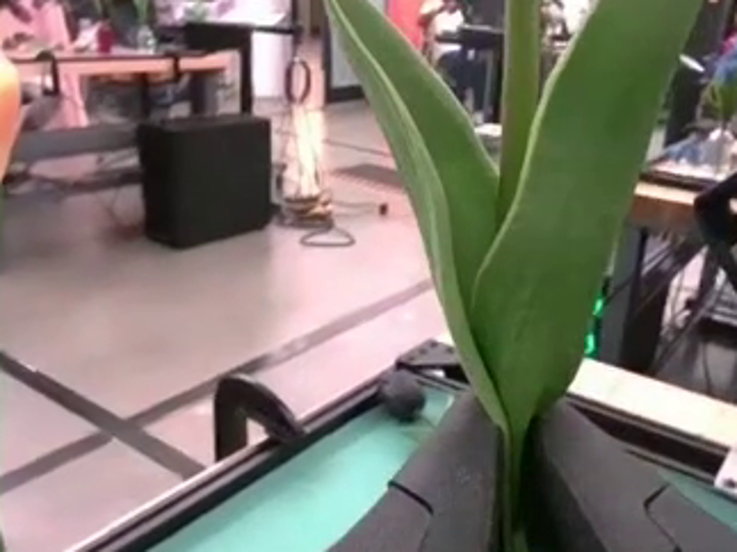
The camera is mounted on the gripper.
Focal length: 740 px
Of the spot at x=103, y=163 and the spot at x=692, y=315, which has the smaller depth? the spot at x=692, y=315
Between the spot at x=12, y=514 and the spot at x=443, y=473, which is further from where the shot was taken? the spot at x=12, y=514
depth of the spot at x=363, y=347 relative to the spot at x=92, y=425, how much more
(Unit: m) approximately 0.56m
